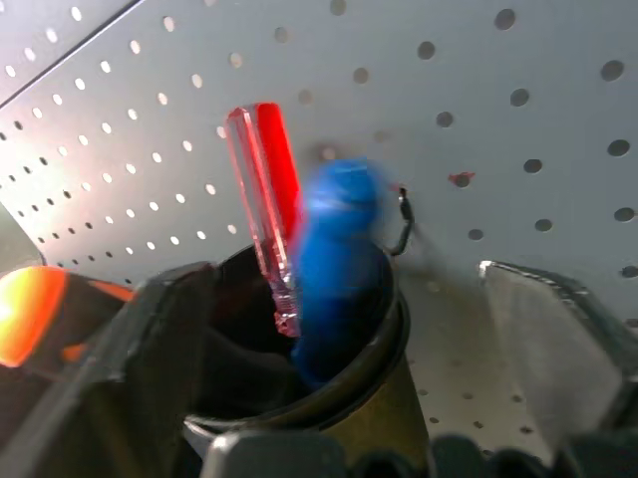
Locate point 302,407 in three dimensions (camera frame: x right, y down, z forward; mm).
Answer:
(-4, 46, 107)

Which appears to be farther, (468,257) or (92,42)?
(92,42)

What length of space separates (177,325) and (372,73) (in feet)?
0.379

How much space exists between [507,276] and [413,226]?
0.080 meters

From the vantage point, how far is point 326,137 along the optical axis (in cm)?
16.9

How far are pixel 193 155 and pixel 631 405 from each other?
200mm

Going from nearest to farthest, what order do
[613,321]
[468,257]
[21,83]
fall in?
[613,321], [468,257], [21,83]

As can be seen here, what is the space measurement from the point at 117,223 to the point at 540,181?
25.0cm

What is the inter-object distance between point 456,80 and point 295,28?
0.064 meters

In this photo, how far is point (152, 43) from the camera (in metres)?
0.181

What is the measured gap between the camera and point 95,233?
0.925 ft

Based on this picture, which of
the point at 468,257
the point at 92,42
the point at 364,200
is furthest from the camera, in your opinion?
the point at 92,42

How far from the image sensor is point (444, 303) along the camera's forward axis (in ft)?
0.617

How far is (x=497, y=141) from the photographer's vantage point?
0.140 m

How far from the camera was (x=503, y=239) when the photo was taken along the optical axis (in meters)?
0.159

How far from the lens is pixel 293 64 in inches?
6.21

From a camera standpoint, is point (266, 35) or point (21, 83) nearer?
point (266, 35)

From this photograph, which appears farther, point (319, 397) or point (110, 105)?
point (110, 105)

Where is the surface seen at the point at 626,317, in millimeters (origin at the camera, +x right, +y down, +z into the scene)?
(123, 31, 155)

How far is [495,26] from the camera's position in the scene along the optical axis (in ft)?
0.401

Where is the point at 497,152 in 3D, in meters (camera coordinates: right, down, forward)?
(0.065, -0.032, 0.142)

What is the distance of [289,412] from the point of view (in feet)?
0.353

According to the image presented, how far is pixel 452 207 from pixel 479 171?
1.9 centimetres
